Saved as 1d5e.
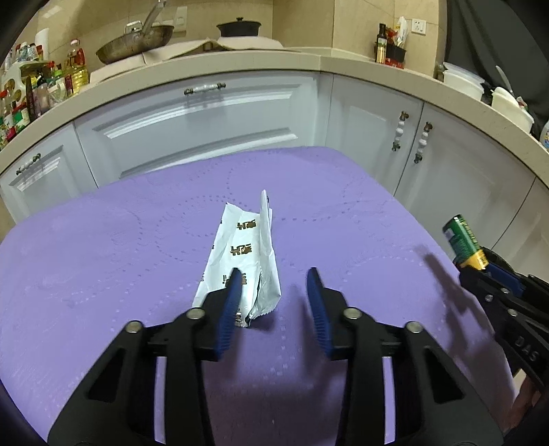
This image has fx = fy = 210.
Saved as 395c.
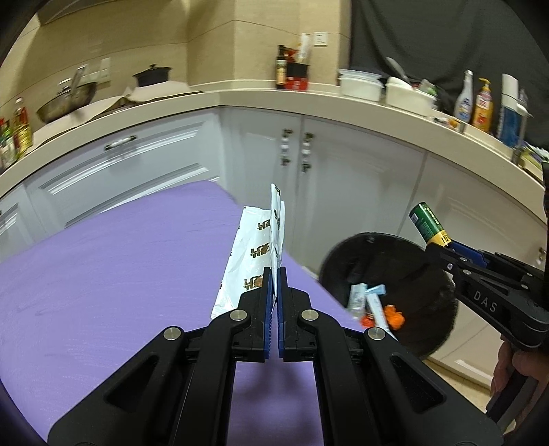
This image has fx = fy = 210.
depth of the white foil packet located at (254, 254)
roughly 0.141 m
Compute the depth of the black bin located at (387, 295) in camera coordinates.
roughly 0.430 m
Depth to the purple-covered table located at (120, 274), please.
roughly 0.214 m
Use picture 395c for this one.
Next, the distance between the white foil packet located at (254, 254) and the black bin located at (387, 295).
roughly 0.429 m
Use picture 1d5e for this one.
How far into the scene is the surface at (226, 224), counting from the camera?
roughly 0.184 m
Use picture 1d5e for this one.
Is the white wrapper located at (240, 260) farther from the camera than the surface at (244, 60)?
no
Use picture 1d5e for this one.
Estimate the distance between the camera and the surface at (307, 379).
roughly 0.103 m
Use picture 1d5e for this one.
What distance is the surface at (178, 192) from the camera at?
roughly 0.236 m
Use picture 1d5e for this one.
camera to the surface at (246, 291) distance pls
roughly 0.144 m
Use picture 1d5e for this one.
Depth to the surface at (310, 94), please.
roughly 0.663 m
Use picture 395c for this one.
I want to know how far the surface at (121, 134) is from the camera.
roughly 0.508 m
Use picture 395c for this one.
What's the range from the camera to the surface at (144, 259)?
roughly 0.240 m
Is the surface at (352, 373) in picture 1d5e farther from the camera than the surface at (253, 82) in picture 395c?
no
